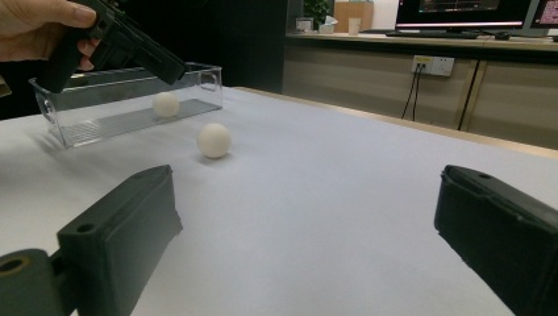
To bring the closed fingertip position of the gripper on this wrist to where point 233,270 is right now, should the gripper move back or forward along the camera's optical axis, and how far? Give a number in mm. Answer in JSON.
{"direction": "forward", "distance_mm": 74}

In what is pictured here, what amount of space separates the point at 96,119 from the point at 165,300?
0.973ft

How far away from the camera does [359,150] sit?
0.356 meters

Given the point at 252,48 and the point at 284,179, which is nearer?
the point at 284,179

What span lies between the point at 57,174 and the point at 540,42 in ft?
5.116

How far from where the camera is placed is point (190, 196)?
10.38 inches

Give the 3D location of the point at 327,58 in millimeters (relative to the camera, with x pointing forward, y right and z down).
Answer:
(1669, 284, -579)

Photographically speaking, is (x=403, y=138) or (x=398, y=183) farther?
(x=403, y=138)

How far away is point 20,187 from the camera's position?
0.279m

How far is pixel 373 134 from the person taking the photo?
404mm

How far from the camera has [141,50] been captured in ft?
0.877

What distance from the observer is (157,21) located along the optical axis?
925mm

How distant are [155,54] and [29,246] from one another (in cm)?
18.8

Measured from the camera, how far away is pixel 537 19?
51.23 inches

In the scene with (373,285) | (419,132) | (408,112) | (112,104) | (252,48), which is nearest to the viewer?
(373,285)

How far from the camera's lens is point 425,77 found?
1.377 metres

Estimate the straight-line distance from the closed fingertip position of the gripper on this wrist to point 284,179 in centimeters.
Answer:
18.2

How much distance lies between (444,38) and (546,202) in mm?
1279

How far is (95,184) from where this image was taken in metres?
0.283

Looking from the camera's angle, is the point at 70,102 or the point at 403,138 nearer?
the point at 70,102

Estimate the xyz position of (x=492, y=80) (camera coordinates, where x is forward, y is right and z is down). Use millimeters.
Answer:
(1222, 923, -330)

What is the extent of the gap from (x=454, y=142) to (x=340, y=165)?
17.7cm

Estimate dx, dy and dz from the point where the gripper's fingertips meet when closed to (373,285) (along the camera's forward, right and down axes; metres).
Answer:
(0.064, 0.050, 0.072)

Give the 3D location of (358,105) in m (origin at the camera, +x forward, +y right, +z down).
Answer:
(1.635, 0.458, -0.296)

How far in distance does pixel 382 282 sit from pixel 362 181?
0.126 metres

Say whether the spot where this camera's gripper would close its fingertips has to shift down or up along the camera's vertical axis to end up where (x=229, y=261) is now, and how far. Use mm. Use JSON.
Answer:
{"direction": "down", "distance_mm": 64}

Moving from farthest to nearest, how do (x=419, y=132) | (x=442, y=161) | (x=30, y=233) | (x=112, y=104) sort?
(x=419, y=132), (x=112, y=104), (x=442, y=161), (x=30, y=233)
